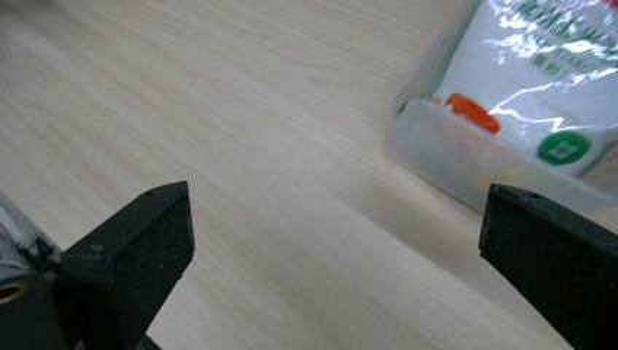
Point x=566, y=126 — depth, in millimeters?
About 190 millimeters.
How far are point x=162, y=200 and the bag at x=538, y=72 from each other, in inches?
Looks like 8.9 inches.
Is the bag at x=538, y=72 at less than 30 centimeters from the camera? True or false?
true
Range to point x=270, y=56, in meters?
About 0.318 meters.
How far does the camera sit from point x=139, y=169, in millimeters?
Roughly 264 millimeters from the viewpoint.
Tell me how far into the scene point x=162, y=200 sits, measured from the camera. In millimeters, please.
Roughly 80 millimeters from the viewpoint.
